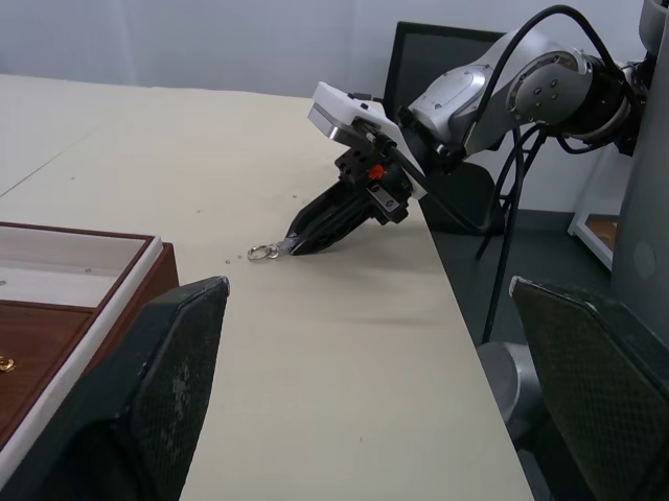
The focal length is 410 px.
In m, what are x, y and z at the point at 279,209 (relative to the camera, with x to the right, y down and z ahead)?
(-0.051, -0.039, 0.393)

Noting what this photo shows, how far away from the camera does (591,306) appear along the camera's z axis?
7.4 cm

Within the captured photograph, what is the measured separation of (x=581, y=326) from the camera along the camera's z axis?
0.246 feet

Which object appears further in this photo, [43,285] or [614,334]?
[43,285]

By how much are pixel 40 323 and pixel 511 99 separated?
323mm

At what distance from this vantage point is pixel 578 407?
0.08 m

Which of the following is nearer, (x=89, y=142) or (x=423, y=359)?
(x=423, y=359)

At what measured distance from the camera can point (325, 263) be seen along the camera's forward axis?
1.079 feet

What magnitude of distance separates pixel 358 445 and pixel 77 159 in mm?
441

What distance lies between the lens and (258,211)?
1.270 ft

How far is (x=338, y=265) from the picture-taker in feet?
1.07

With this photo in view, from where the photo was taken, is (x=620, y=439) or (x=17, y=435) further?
(x=17, y=435)

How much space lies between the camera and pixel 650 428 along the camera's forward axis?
6.1 cm

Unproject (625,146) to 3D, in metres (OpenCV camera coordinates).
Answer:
(0.240, -0.085, 0.335)

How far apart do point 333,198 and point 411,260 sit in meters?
0.08

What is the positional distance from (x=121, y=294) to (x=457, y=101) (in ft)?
0.88

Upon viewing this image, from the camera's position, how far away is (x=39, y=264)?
24.8 centimetres

